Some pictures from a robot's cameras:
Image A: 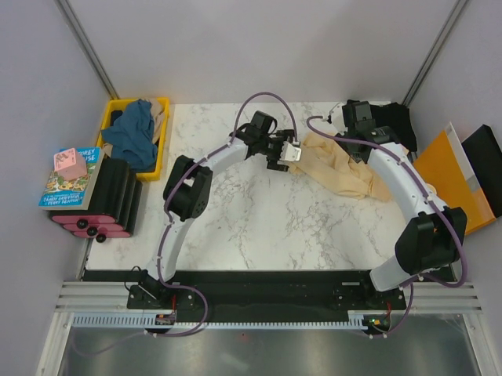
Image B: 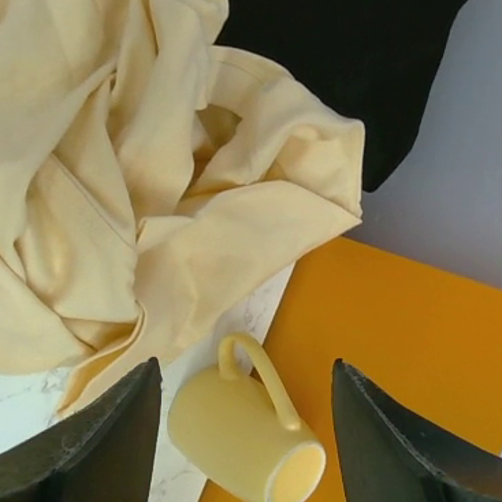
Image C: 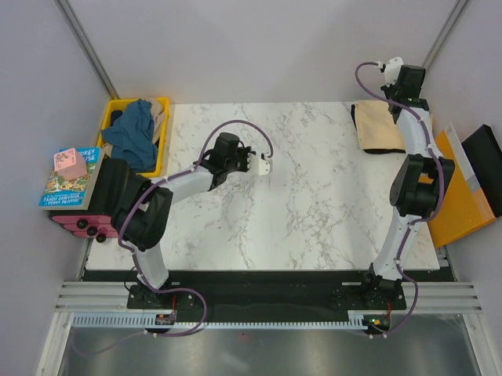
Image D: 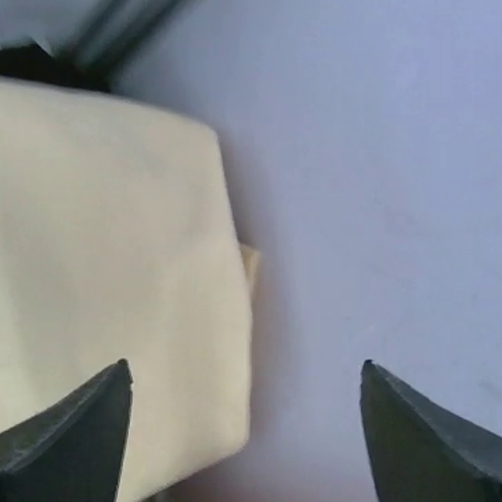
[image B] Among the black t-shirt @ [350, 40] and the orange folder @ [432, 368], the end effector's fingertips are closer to the orange folder.
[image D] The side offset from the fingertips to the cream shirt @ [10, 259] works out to 0.10 metres to the left.
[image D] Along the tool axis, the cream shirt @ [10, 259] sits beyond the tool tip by 0.07 metres.
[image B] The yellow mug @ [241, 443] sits 0.23 metres from the gripper's fingertips.
